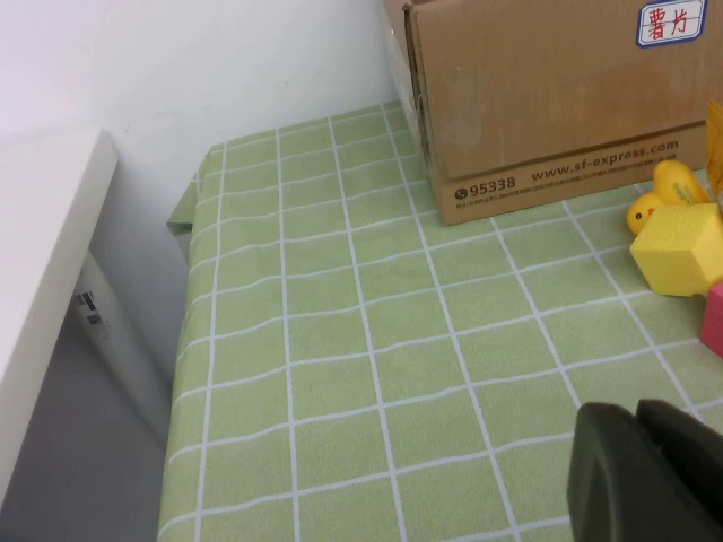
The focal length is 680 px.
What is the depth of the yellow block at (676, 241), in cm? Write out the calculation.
Physical size ≈ 5.0 cm
Edge pixels: (676, 206), (676, 295)
Apparent size = 295 - 206 = 89 px
Distance from the camera = focal length * physical size / apparent size = 680 * 5.0 / 89 = 38.2 cm
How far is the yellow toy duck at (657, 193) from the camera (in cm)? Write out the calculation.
Physical size ≈ 4.1 cm
Edge pixels: (630, 206), (695, 177)
Apparent size = sqrt((695 - 630)^2 + (206 - 177)^2) = 71 px
Distance from the camera = focal length * physical size / apparent size = 680 * 4.1 / 71 = 39.3 cm
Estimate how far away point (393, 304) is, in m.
0.429
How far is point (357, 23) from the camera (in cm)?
59.4
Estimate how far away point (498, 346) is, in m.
0.386
